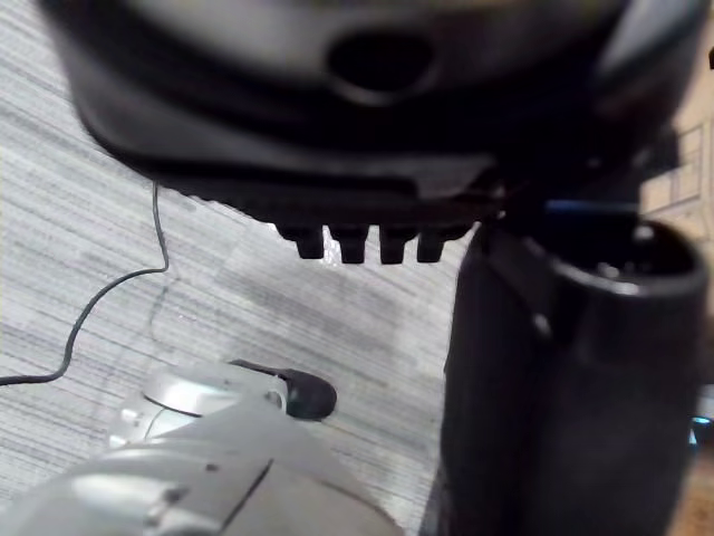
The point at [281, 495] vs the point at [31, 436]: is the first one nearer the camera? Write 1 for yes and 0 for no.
1

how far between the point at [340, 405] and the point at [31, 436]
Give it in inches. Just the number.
17.2

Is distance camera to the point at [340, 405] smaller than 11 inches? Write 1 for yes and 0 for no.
0

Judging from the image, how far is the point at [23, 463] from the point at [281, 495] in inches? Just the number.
21.2

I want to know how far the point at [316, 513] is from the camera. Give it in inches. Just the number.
5.5

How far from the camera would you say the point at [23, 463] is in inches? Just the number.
17.2

